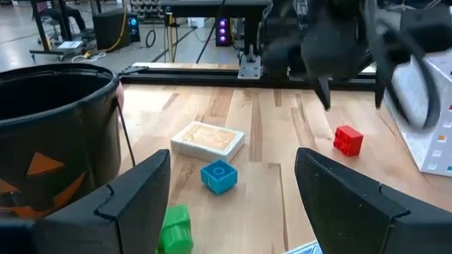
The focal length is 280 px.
How wide does the blue brick measure, in cm?
4.0 centimeters

If you measured straight from the tan card box at (207, 139) to the blue brick at (218, 174) with a ruler, what would you get, in cm?
8.3 centimeters

In this picture, how far from the camera is the tan card box, in cm?
40.5 centimeters

